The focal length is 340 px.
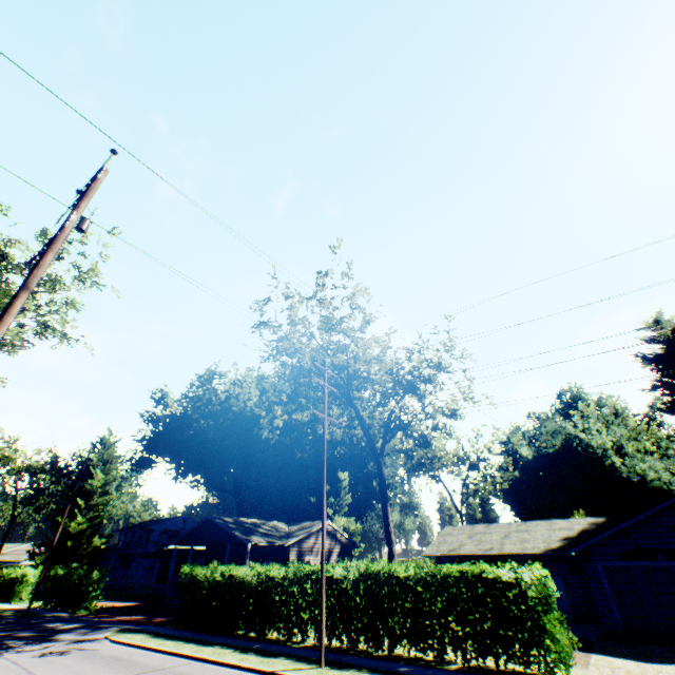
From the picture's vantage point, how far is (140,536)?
5741cm

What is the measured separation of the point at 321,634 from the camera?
11969 mm

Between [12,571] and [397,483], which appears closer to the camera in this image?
[12,571]

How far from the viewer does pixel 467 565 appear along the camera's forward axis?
12422 millimetres

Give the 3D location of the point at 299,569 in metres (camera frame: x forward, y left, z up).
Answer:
(16.33, 1.86, -11.20)

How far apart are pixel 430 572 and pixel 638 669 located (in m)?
7.10

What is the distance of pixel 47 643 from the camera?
15.7 metres

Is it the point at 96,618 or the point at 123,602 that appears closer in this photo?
the point at 96,618

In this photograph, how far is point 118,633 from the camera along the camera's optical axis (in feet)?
57.2

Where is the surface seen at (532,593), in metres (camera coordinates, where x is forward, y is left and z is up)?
(10.92, -6.30, -8.28)

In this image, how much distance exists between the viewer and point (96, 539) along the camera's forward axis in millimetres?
40094

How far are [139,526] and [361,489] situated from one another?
130ft

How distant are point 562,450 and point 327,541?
3449 centimetres

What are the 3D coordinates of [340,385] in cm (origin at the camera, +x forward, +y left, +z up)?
(3197, -25, -455)

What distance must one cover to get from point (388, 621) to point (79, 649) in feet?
44.9

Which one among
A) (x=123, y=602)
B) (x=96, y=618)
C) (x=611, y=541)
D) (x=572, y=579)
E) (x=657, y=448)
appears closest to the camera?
(x=611, y=541)

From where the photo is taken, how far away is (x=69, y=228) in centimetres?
791

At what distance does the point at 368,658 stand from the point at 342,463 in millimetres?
47311

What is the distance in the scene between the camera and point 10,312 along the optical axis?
649 cm

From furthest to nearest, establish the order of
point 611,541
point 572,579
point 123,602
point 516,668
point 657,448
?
point 657,448 → point 123,602 → point 572,579 → point 611,541 → point 516,668

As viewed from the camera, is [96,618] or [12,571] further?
[12,571]

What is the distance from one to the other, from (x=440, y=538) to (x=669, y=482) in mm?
30860

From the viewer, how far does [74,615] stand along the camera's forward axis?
79.8ft
